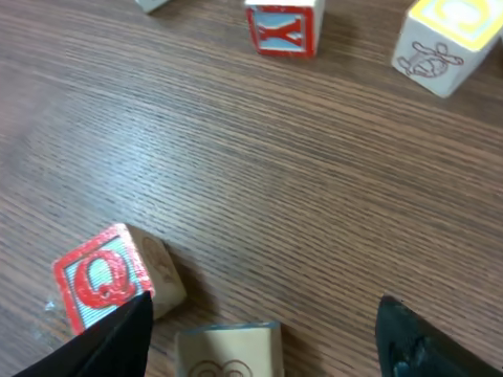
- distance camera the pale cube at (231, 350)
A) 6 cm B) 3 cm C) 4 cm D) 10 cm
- D
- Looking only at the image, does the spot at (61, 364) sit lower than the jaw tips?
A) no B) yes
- B
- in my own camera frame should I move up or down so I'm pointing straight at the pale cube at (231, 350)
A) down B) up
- A
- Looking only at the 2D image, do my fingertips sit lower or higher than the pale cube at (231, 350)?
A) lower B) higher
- B
